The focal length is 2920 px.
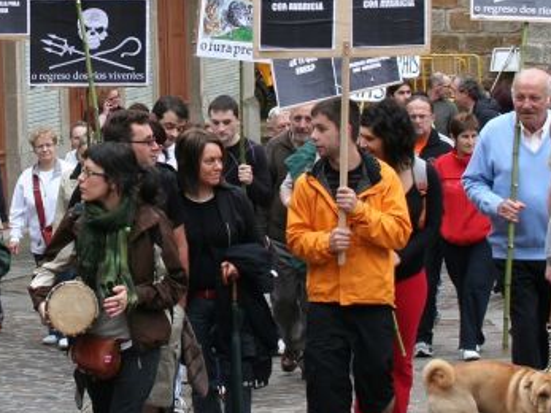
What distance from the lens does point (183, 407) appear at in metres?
15.0

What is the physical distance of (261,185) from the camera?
53.4 ft

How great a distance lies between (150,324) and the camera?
1116 centimetres

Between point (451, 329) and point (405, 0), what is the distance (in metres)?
6.87

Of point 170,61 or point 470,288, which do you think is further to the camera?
point 170,61

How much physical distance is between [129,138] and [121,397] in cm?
225

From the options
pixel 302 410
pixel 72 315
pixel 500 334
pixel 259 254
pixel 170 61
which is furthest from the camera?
pixel 170 61

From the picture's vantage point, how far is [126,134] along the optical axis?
13108 mm

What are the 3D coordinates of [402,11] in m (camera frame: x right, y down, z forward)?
(0.59, -0.90, 13.50)

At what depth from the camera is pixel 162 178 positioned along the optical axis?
12.6 m

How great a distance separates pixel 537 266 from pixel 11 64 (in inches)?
696

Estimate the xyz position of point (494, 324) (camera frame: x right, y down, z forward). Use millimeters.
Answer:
(1498, 809, 20009)

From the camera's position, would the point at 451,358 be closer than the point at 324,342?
No

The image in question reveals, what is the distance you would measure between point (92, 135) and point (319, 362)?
782 centimetres

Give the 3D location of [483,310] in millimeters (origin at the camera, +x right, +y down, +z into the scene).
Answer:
(1225, 612, 17225)

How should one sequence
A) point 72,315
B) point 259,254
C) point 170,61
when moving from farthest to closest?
point 170,61 > point 259,254 > point 72,315

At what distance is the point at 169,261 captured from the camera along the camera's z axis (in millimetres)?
11341

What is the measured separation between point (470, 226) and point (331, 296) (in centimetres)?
550

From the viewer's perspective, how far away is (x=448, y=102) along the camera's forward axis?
1038 inches

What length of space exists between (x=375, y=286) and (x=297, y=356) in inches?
200

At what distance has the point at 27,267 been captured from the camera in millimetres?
25688

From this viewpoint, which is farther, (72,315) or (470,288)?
(470,288)

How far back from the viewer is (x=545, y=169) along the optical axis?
46.9 ft
